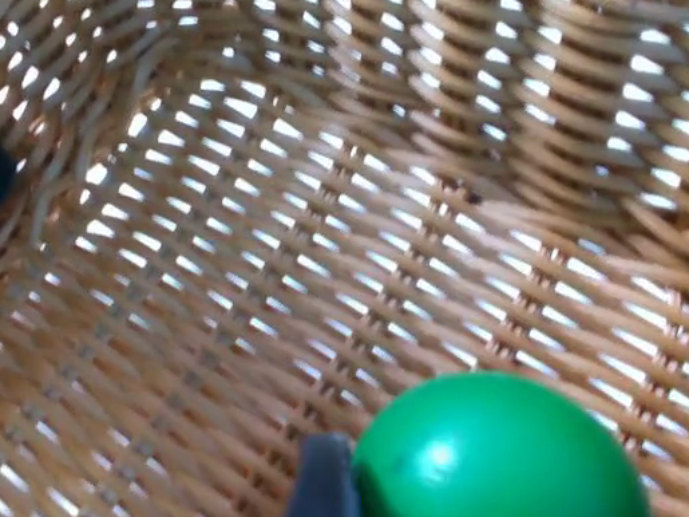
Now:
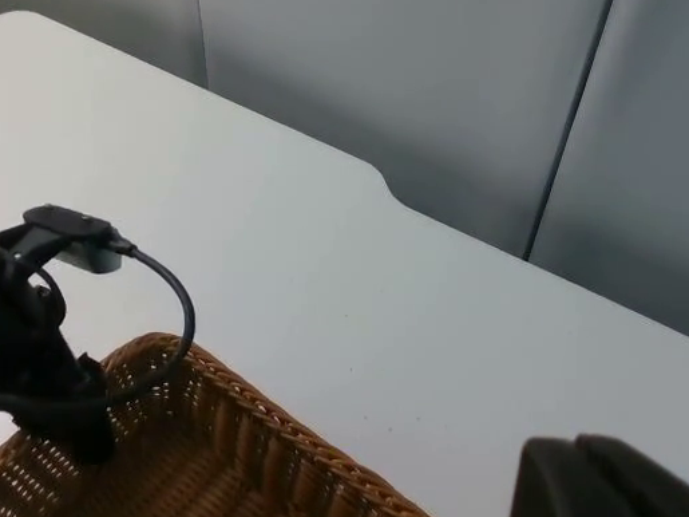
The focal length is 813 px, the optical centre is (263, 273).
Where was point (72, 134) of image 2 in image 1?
out of view
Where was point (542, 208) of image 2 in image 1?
out of view
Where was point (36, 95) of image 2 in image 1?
out of view
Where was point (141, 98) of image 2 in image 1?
out of view
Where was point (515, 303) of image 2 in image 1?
out of view
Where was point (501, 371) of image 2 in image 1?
out of view
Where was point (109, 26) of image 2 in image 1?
out of view
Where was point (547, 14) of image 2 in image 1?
out of view
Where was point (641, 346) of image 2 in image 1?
out of view
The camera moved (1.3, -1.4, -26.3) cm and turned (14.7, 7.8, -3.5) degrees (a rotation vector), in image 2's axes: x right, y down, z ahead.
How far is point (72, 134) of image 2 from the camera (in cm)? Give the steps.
Match in image 1: out of view, so can't triangulate
Estimated depth ≈ 81.6 cm
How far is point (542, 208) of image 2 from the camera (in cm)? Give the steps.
Match in image 1: out of view, so can't triangulate
Estimated depth ≈ 69.6 cm
